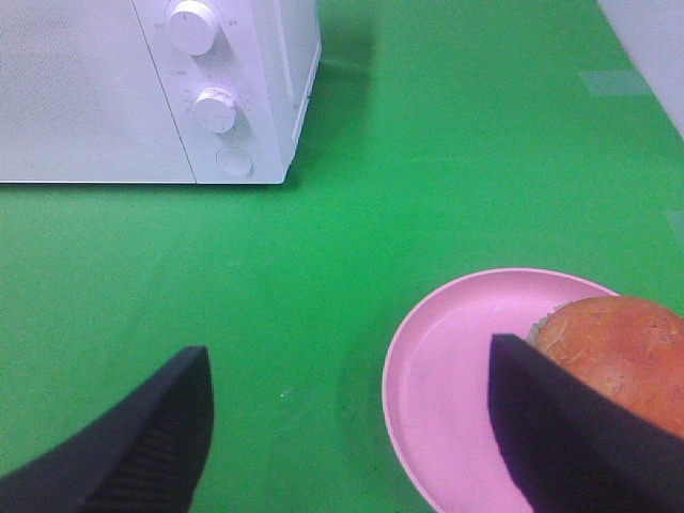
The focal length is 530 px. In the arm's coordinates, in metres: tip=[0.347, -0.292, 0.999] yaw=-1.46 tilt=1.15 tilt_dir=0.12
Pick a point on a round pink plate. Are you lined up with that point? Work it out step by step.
Round pink plate: pixel (455, 384)
Going straight down, the gripper lands: below the picture
Error right in the picture ≈ 0.084 m
Error up in the picture ≈ 0.134 m
Picture right, in the arm's axes = (cos(yaw), sin(yaw)) = (cos(-1.46), sin(-1.46)) = (0.111, -0.994)
Picture up, in the arm's axes = (-sin(yaw), cos(yaw)) = (0.994, 0.111)
Move = error right * picture right + error up * picture up = 0.084 * (0.111, -0.994) + 0.134 * (0.994, 0.111) = (0.143, -0.069) m
Target = tip + move = (0.347, -0.292) + (0.143, -0.069) = (0.490, -0.361) m
Distance to move = sqrt(0.143^2 + (-0.069)^2) = 0.159 m
Lined up (within 0.02 m)? 0.159 >= 0.02, so no
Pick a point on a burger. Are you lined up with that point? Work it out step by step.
Burger: pixel (620, 347)
Going straight down, the gripper lands: below the picture
Error right in the picture ≈ 0.147 m
Error up in the picture ≈ 0.093 m
Picture right, in the arm's axes = (cos(yaw), sin(yaw)) = (cos(-1.46), sin(-1.46)) = (0.111, -0.994)
Picture up, in the arm's axes = (-sin(yaw), cos(yaw)) = (0.994, 0.111)
Move = error right * picture right + error up * picture up = 0.147 * (0.111, -0.994) + 0.093 * (0.994, 0.111) = (0.109, -0.136) m
Target = tip + move = (0.347, -0.292) + (0.109, -0.136) = (0.456, -0.428) m
Distance to move = sqrt(0.109^2 + (-0.136)^2) = 0.174 m
Lined up (within 0.02 m)? 0.174 >= 0.02, so no
